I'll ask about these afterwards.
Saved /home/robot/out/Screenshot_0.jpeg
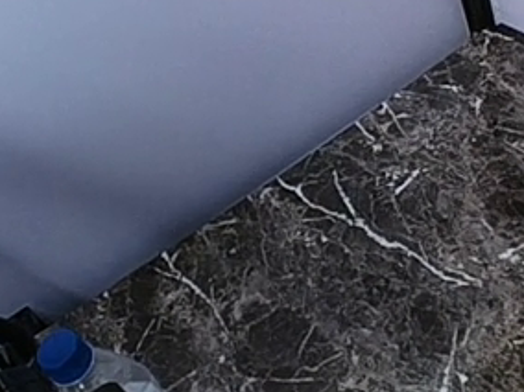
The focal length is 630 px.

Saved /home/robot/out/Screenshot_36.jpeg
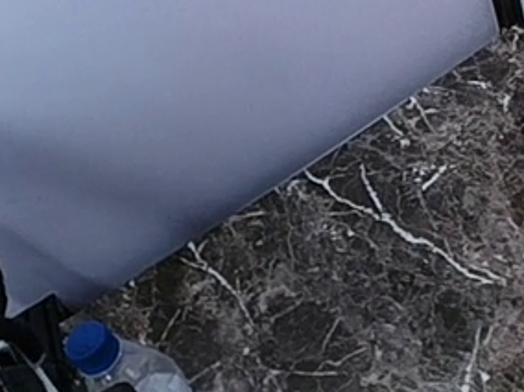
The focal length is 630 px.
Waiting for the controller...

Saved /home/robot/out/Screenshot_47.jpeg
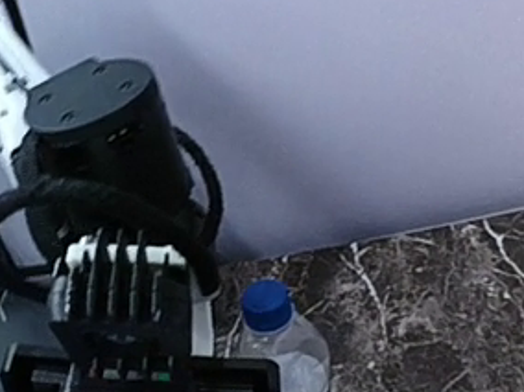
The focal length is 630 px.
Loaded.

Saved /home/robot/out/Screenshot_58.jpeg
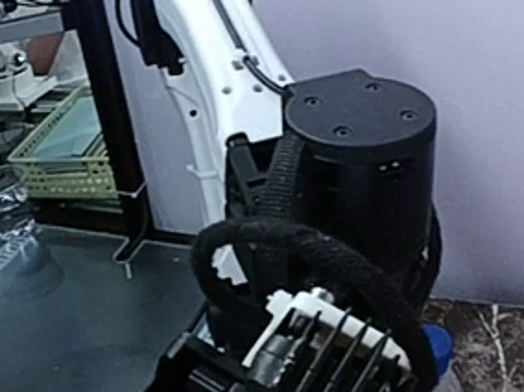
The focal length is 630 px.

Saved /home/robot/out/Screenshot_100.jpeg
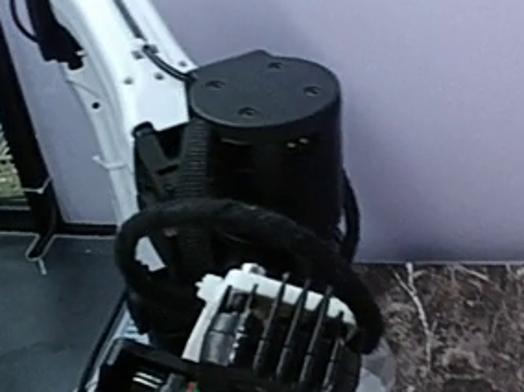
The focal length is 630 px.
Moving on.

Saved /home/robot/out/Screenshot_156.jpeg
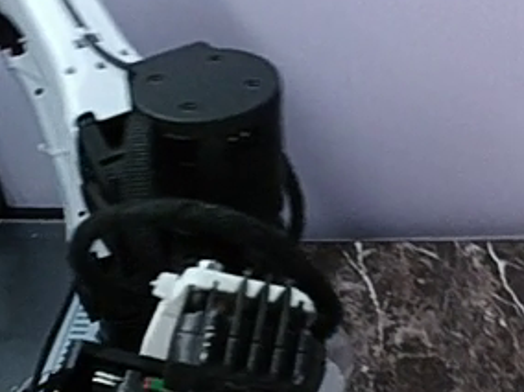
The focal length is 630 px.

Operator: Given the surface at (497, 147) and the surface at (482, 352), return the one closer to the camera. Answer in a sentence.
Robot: Out of the surface at (497, 147) and the surface at (482, 352), closest to the camera is the surface at (482, 352).
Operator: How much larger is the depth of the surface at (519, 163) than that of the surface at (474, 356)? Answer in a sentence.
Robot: Relative to the camera, the surface at (519, 163) is deeper than the surface at (474, 356) by 11.0 centimeters.
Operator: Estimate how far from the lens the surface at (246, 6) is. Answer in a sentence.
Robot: From the lens, the surface at (246, 6) is about 62.4 centimeters away.
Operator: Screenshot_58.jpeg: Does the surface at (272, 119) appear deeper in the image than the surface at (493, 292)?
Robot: no
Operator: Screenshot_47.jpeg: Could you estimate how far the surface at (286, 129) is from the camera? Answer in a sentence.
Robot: The estimated depth of the surface at (286, 129) from the camera is 71.1 centimeters.
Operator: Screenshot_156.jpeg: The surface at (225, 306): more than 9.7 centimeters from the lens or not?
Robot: yes
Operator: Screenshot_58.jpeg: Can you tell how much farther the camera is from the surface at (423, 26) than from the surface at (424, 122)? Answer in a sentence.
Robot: The depth gap between the surface at (424, 122) and the farther surface at (423, 26) is 38.1 centimeters.
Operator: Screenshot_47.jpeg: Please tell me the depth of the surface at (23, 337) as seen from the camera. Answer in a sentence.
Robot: The camera is separated from the surface at (23, 337) by 73.9 centimeters.
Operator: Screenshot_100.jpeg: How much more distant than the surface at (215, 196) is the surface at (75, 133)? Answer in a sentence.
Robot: The depth of the surface at (75, 133) exceeds that of the surface at (215, 196) by 53.6 centimeters.
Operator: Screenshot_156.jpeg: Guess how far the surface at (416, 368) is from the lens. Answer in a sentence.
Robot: Seen from the camera, the surface at (416, 368) lies at a depth of 60.2 centimeters.
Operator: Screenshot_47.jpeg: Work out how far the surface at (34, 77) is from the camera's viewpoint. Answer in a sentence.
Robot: The distance from the camera to the surface at (34, 77) comes out to 37.9 centimeters.
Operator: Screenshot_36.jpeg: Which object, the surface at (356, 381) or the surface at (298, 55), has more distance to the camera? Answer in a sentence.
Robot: Between the surface at (356, 381) and the surface at (298, 55), the greater distance from the camera belongs to the surface at (298, 55).
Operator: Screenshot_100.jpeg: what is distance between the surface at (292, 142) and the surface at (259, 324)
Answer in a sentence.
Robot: A string stretched from the surface at (292, 142) to the surface at (259, 324) would measure 9.6 centimeters.
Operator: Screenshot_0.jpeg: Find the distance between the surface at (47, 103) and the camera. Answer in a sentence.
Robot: Measured from the camera, the surface at (47, 103) is 63.1 centimeters away.
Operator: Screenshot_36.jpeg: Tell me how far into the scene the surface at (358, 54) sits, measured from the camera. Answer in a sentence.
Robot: The surface at (358, 54) is at a depth of 75.9 centimeters.
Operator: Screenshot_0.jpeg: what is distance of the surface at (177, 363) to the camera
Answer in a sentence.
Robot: The range from the camera to the surface at (177, 363) is 61.4 centimeters.
